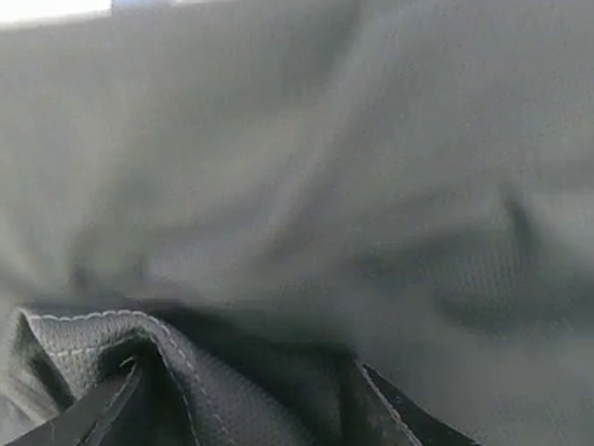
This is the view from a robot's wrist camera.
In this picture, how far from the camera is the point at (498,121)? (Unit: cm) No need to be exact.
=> 13 centimetres
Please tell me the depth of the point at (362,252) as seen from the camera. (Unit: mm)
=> 144 millimetres
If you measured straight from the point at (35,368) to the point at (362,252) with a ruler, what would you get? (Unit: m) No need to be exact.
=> 0.09 metres
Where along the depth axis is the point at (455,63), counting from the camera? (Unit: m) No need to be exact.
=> 0.13 metres
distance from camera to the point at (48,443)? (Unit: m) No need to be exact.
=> 0.09 metres
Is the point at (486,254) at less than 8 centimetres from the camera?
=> no
